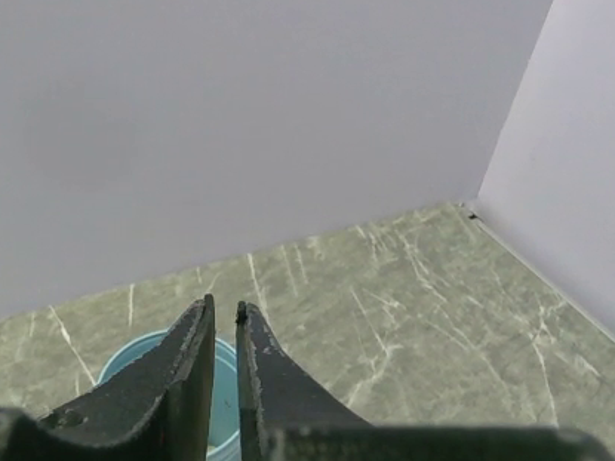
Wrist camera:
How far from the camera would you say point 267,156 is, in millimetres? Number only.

648

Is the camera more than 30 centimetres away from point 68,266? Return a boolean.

true

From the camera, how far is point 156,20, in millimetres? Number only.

493

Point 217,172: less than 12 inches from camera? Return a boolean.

false

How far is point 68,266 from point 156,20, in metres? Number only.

0.273

